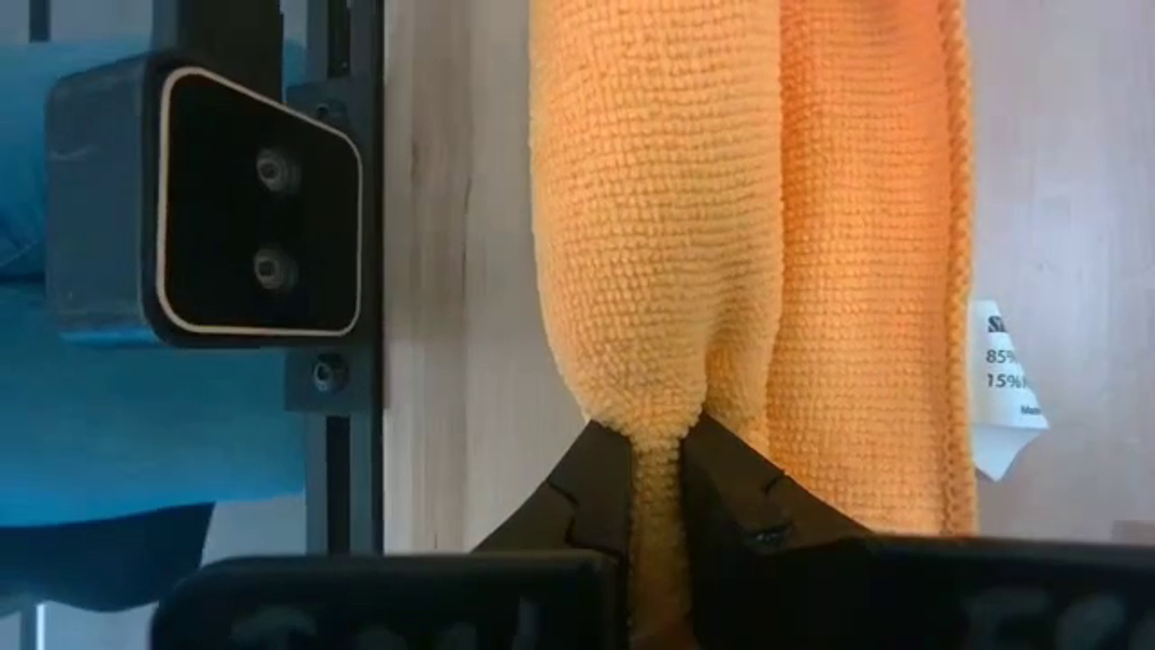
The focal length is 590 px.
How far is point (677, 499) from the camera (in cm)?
9.0
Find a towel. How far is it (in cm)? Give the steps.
Position in the image: (751, 123)
Opposite edges: (544, 319), (964, 314)
Apparent span = sqrt((964 - 544)^2 + (319 - 314)^2) = 420 px
Actual span: about 6.4 cm
Distance from the camera = focal length * actual span / apparent span = 590 * 6.4 / 420 = 9.0 cm
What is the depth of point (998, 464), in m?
0.087
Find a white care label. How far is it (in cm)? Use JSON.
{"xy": [1007, 421], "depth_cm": 8.7}
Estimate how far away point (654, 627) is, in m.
0.084
